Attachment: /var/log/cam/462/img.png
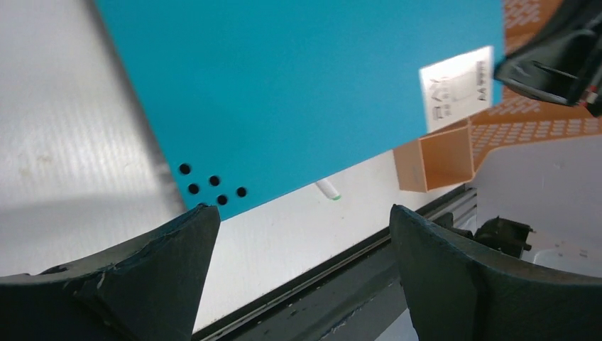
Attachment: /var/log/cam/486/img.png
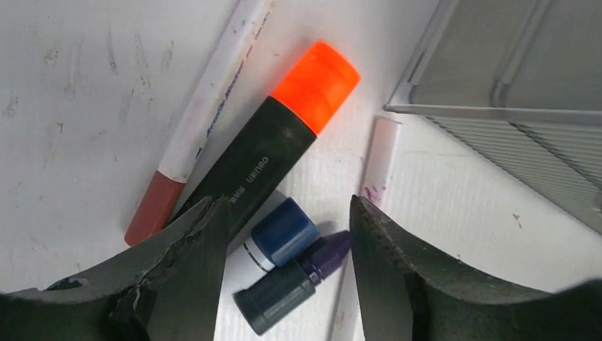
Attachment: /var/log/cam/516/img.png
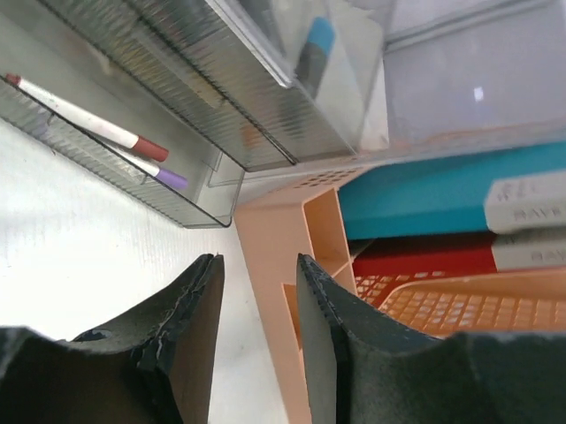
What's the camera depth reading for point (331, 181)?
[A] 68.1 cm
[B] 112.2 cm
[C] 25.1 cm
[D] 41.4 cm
[D]
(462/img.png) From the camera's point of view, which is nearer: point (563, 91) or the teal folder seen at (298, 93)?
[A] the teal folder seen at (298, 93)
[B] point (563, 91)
[A]
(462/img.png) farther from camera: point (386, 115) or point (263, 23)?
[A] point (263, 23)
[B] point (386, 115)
[B]
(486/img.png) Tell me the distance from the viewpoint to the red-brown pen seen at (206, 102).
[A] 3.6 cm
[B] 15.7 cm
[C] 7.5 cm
[B]
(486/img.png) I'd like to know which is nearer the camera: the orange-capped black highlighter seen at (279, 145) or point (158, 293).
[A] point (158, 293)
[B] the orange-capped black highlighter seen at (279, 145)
[A]
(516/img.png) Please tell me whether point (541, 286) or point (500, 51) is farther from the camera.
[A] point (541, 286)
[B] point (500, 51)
[B]
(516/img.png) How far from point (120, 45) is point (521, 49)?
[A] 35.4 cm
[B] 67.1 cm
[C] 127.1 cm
[B]
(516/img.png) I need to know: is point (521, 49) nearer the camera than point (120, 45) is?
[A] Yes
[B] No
[B]
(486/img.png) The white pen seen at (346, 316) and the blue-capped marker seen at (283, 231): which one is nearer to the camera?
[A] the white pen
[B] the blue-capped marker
[B]
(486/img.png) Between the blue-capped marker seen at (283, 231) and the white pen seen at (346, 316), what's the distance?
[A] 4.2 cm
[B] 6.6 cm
[B]
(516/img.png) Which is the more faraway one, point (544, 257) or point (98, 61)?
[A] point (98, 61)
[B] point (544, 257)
[B]
